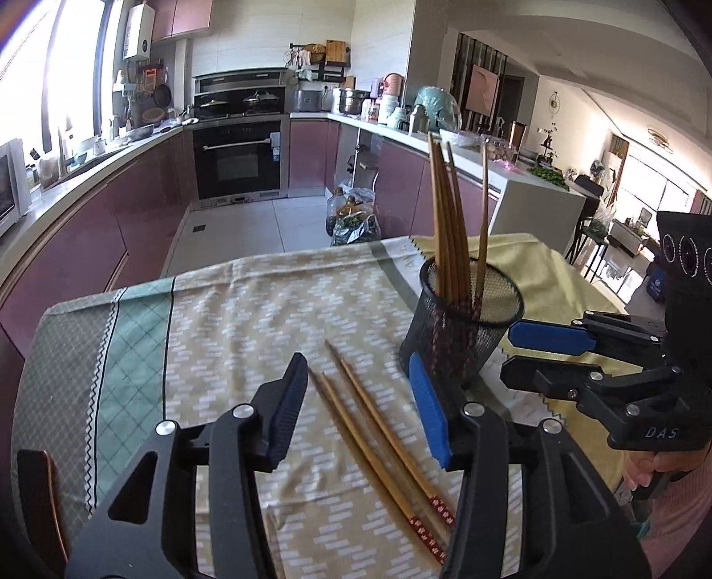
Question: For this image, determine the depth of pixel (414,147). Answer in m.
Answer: 1.04

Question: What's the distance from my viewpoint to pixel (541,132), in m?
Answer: 3.38

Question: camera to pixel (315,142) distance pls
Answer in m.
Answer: 2.19

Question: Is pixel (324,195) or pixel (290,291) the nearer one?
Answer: pixel (290,291)

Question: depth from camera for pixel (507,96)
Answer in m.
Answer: 3.05

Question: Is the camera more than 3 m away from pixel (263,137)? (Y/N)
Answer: N

